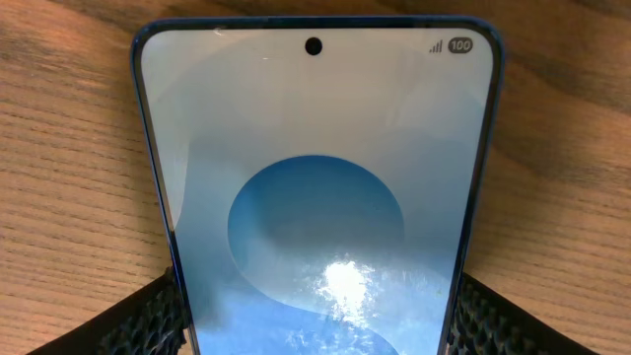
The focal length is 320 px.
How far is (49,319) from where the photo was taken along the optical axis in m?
0.102

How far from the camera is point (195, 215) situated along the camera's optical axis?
0.256ft

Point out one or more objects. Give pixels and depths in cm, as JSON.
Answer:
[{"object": "phone", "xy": [315, 197], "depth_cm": 7.5}]

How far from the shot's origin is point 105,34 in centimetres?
7.0

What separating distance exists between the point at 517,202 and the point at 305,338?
0.228ft

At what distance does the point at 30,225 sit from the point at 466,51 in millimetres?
119

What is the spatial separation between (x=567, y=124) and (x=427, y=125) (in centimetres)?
3.8

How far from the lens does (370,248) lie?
0.080 metres

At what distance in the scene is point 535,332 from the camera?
0.204 feet

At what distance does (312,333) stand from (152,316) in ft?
0.140

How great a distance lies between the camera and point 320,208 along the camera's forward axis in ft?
0.251

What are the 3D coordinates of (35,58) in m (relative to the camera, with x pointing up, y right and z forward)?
(0.027, -0.064, 0.072)

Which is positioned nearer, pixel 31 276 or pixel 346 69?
pixel 346 69

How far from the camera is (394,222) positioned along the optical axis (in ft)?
0.254

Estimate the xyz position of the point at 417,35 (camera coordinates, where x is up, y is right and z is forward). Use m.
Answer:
(0.028, 0.019, 0.062)

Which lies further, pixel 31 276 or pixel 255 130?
pixel 31 276

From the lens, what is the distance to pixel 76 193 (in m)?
0.084
